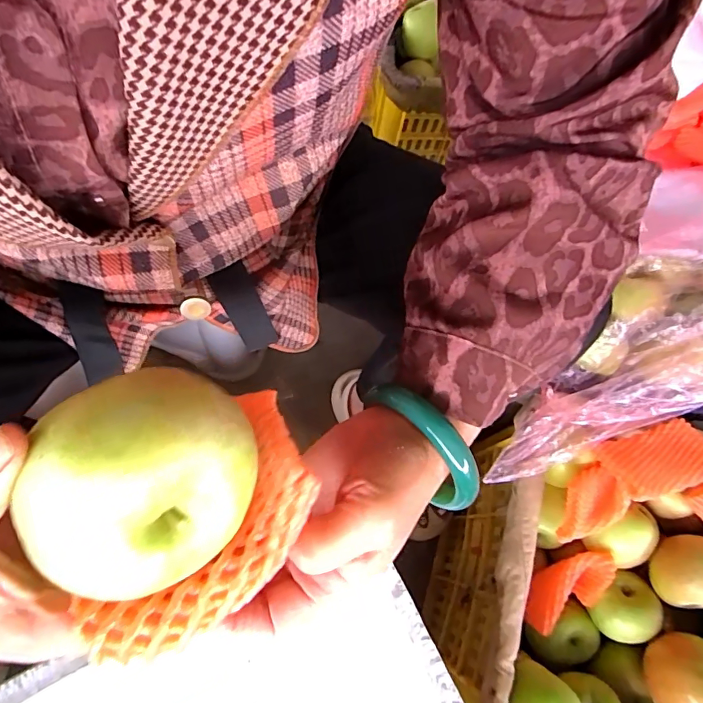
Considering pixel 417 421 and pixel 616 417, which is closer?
pixel 417 421

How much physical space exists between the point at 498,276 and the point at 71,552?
0.215 m

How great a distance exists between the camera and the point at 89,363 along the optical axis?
0.385 meters

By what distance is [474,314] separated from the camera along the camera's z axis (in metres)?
0.233

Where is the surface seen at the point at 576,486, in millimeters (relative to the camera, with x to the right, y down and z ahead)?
(212, 128, 436)

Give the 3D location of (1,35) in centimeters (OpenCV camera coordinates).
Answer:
(-11.8, -10.7, 14.7)

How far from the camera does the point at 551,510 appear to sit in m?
0.486

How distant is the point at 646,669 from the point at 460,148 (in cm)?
49.3

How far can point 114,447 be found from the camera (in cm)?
13.2

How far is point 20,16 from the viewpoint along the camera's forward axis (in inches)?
5.68

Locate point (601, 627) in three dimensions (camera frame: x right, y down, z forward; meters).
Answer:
(0.248, 0.274, 0.458)

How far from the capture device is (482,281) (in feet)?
0.763

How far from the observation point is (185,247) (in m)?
0.276

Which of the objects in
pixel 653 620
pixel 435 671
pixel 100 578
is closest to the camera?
pixel 100 578

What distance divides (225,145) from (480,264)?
13.6 cm

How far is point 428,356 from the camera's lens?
9.33 inches

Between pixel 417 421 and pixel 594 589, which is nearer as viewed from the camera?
pixel 417 421

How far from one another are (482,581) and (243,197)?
46.5 centimetres

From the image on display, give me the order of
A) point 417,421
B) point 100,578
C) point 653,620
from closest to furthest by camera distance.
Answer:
1. point 100,578
2. point 417,421
3. point 653,620

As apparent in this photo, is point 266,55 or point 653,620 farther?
point 653,620

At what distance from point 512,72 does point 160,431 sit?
230 mm

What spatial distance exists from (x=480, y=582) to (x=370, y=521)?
39.7cm

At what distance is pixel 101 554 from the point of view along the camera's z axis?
0.139m
